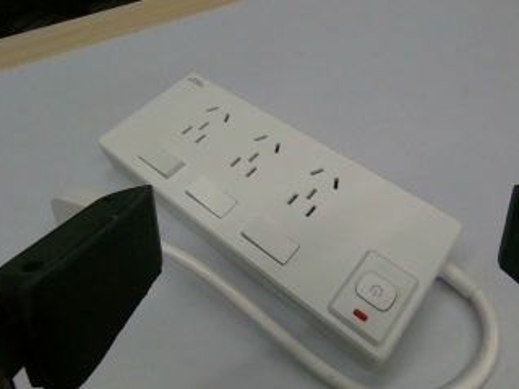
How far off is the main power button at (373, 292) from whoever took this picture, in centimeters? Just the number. 16.3
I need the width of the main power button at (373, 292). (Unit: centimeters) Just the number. 1.3
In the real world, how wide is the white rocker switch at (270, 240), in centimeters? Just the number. 1.4
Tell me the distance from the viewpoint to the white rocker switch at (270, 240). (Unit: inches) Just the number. 7.1
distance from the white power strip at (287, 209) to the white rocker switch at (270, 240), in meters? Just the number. 0.021
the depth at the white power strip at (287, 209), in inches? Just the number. 7.6
